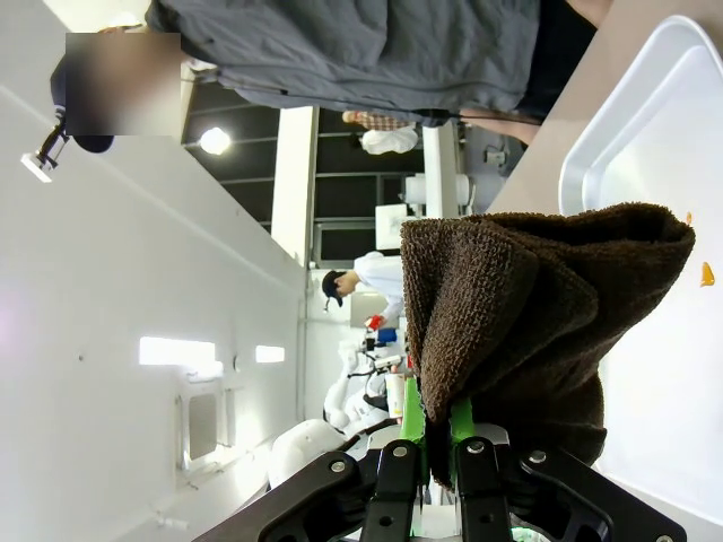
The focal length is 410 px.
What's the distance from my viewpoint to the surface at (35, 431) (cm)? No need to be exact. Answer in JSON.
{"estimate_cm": 135}
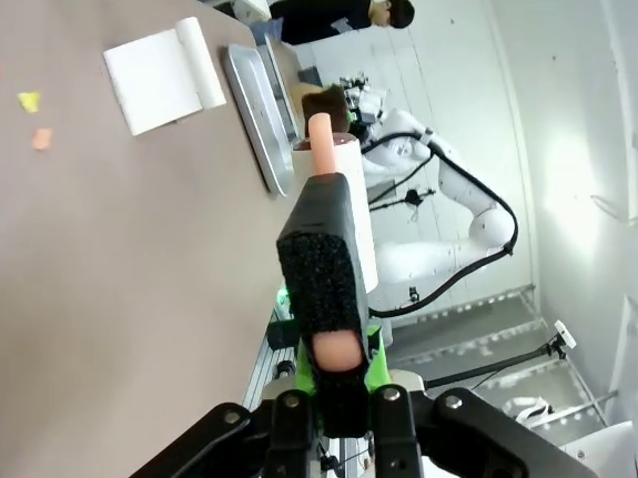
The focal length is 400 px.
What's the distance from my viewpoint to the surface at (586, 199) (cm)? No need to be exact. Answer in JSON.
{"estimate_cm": 268}
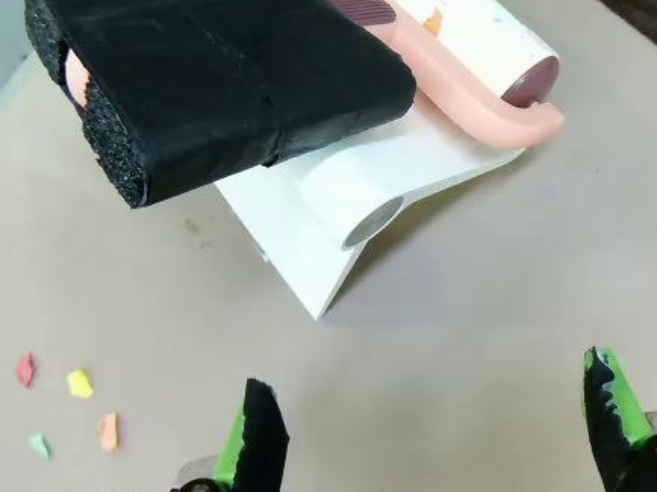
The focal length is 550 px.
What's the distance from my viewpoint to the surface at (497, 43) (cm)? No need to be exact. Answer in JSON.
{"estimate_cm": 18}
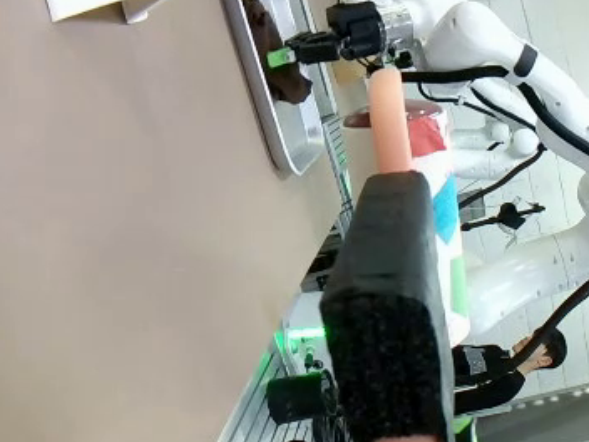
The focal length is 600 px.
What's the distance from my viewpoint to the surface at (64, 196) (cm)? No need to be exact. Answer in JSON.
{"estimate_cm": 38}
